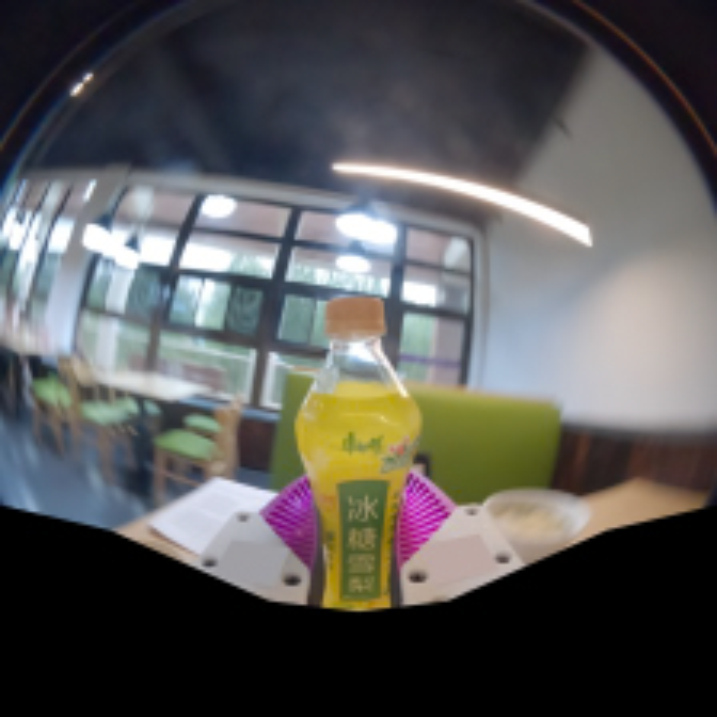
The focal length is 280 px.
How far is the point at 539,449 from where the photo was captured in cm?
105.6

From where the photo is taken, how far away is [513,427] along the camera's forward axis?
3.470ft

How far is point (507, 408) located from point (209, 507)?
112.3cm

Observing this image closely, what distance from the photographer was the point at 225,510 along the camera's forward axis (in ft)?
1.298

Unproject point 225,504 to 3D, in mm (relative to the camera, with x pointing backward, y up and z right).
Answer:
(-418, -271, -248)

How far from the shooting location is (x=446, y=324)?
272.8 centimetres

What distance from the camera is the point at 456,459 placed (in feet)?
3.373

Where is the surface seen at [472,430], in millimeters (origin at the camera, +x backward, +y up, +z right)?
(-1044, -298, 453)

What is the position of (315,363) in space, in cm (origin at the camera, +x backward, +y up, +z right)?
(-256.9, -5.9, -41.6)

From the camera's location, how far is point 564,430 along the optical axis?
107.4 centimetres

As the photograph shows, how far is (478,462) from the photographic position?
1.031 meters

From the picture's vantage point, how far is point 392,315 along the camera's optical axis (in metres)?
2.699

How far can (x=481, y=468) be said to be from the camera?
1.029m

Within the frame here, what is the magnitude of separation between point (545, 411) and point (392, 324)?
1801 millimetres

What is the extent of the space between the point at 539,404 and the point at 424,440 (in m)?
0.589
